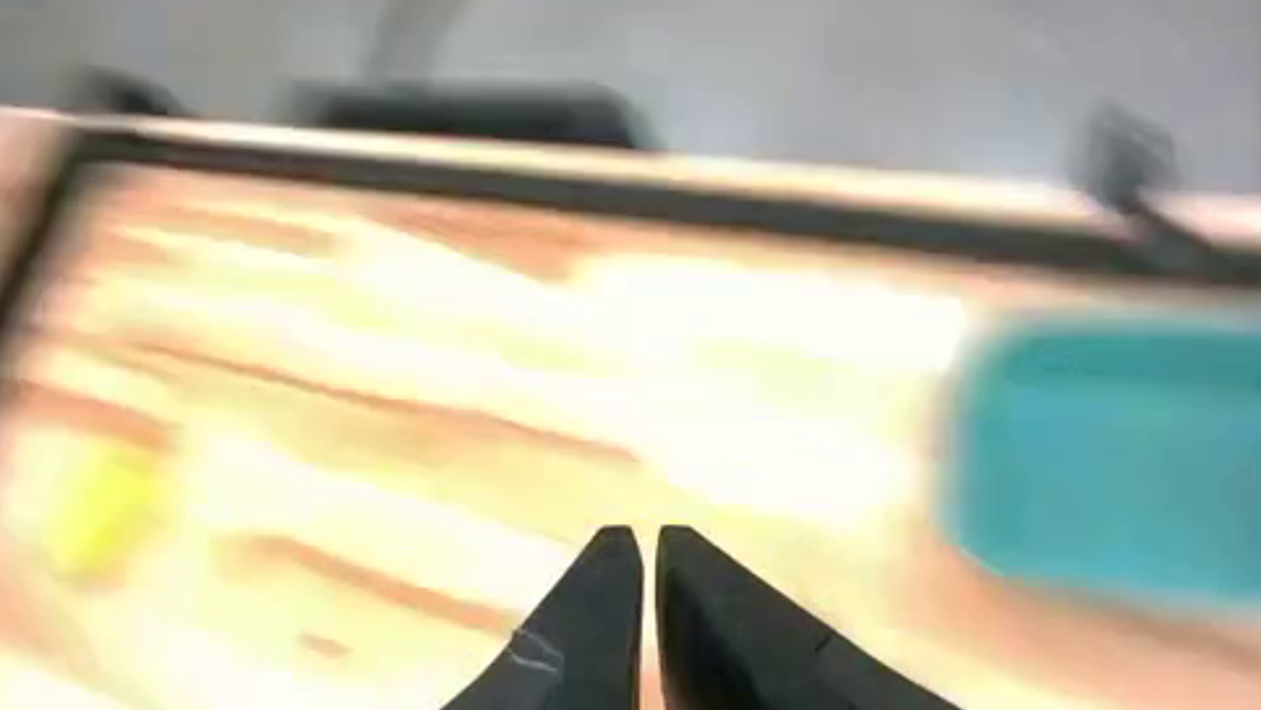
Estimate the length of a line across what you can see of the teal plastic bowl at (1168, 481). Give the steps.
Actual span: about 11.9 cm
Edges: (1182, 322), (1182, 604)
Apparent span = 604 - 322 = 282 px
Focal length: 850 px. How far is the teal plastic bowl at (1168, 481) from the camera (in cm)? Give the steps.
Depth = focal length * actual span / apparent span = 850 * 11.9 / 282 = 35.9 cm
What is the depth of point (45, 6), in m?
2.35
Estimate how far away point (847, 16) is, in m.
1.45
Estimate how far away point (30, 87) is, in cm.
224.9
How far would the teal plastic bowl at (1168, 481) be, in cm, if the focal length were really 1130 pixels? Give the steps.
Depth = focal length * actual span / apparent span = 1130 * 11.9 / 282 = 47.7 cm
